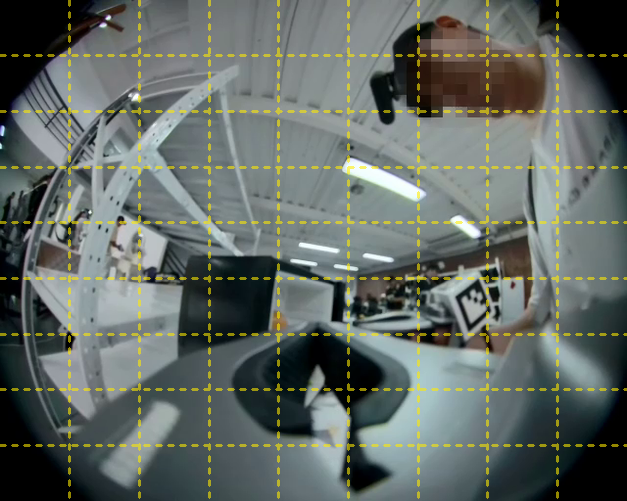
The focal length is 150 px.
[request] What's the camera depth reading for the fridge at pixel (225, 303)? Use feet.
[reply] I'd say 0.8 ft.
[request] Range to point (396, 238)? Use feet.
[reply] Point (396, 238) sits about 11.9 ft away.
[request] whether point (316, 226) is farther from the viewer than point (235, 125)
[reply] yes
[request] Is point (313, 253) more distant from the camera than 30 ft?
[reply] no
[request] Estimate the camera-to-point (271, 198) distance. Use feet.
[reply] That's 9.3 ft.
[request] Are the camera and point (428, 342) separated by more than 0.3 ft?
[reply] yes
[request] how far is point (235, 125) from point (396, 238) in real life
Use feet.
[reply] I'd say 13.3 ft.
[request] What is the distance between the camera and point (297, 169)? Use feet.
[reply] Looks like 6.7 ft.
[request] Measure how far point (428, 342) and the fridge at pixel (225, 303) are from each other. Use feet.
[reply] Close to 1.1 ft.
